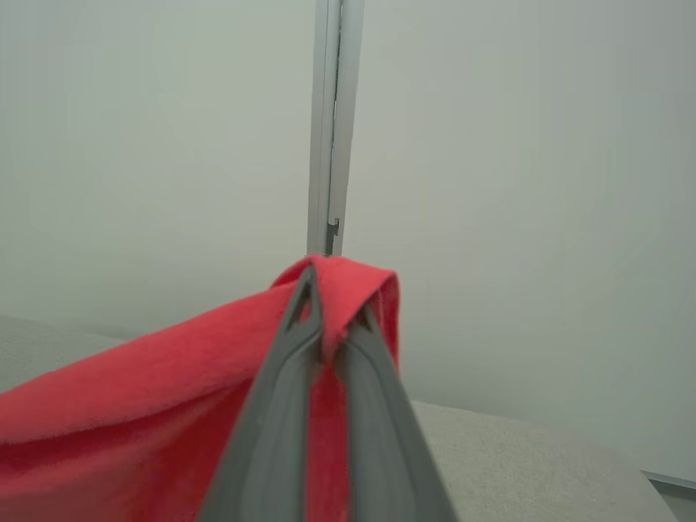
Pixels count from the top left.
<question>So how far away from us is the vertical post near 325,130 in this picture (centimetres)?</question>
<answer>The estimated depth of the vertical post near 325,130 from the camera is 57.6 cm.</answer>
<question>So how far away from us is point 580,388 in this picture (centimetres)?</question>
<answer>The estimated depth of point 580,388 from the camera is 68.8 cm.</answer>
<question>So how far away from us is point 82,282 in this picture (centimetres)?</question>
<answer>The estimated depth of point 82,282 from the camera is 79.1 cm.</answer>
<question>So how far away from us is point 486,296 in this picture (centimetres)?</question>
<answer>The estimated depth of point 486,296 from the camera is 64.7 cm.</answer>
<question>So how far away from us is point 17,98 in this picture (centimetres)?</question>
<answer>The estimated depth of point 17,98 from the camera is 62.9 cm.</answer>
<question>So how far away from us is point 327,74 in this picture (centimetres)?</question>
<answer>The estimated depth of point 327,74 from the camera is 53.9 cm.</answer>
